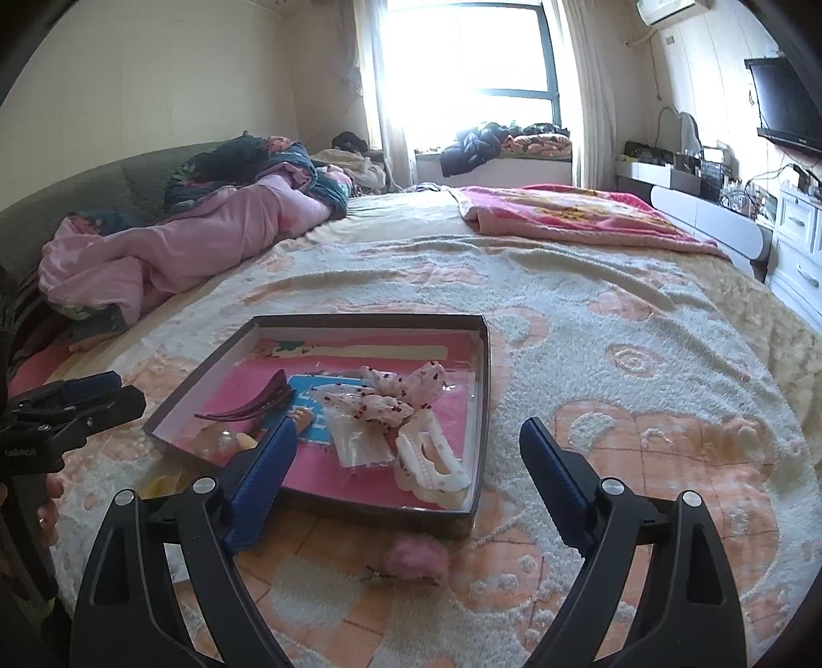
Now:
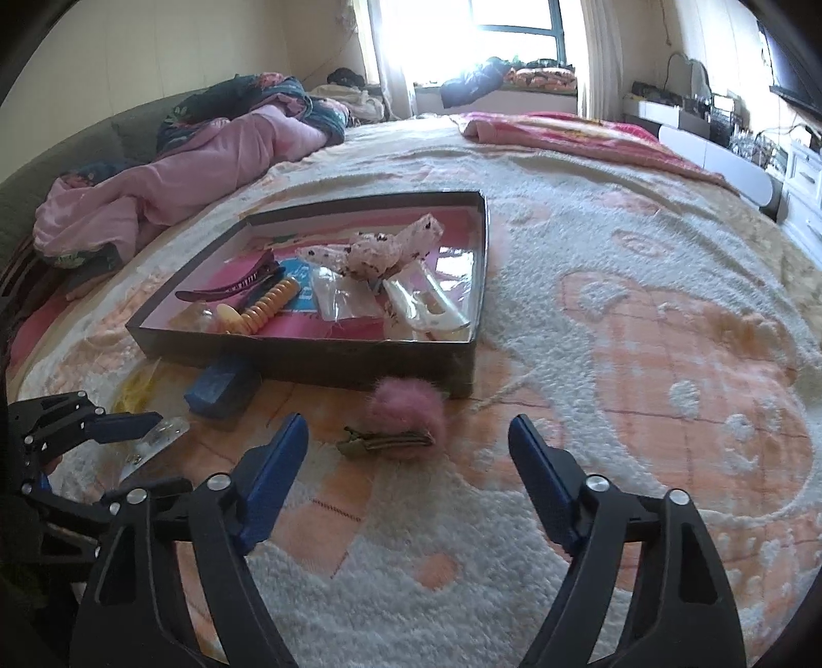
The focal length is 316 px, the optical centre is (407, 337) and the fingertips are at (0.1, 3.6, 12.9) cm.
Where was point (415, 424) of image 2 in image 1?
[426, 575]
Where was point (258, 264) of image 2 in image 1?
[270, 387]
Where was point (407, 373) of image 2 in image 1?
[418, 530]
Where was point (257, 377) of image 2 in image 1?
[280, 509]
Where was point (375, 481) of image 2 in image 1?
[392, 605]
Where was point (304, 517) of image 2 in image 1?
[337, 633]
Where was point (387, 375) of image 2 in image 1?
[401, 530]
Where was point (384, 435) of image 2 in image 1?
[400, 578]
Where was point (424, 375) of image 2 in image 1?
[433, 532]
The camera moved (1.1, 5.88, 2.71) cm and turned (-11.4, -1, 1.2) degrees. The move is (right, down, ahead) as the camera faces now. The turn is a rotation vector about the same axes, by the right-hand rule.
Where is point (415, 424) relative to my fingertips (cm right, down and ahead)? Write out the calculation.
Same point in image 1: (426, 575)
Lens distortion: too large to triangulate
Depth by eye ≈ 12.4 cm
Right of the camera = (x - centre x) * depth / focal length = (415 - 407) * 12.4 / 316 = 0.3 cm
Down from the camera = (y - centre y) * depth / focal length = (424 - 337) * 12.4 / 316 = 3.4 cm
From the fingertips = (right, down, depth) - fingertips = (0.3, 3.4, 12.4) - (0.1, 3.6, 12.9) = (0.2, -0.2, -0.5) cm
If I closed now, would that point be between the fingertips? yes
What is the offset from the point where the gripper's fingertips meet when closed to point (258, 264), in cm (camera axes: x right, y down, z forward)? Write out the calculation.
Same point in image 1: (270, 387)
Lens distortion: too large to triangulate
Depth by eye ≈ 26.2 cm
Right of the camera ≈ -13.7 cm
Down from the camera ≈ -6.7 cm
From the fingertips = (right, down, depth) - fingertips = (-13.7, -6.7, 26.2) - (0.1, 3.6, 12.9) = (-13.8, -10.3, 13.3) cm
If I closed now, would that point be between the fingertips? no
